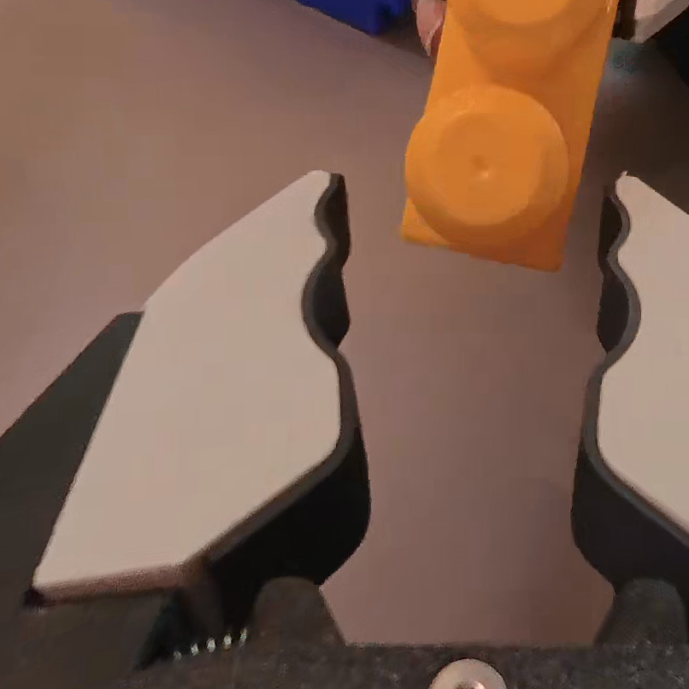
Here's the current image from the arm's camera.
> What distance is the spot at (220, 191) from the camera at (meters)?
approx. 0.297 meters
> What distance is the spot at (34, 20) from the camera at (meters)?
approx. 0.357 meters
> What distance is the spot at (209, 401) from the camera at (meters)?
approx. 0.084 meters
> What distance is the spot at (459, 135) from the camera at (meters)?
approx. 0.106 meters
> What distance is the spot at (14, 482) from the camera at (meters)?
approx. 0.079 meters
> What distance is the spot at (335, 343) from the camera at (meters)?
approx. 0.111 meters
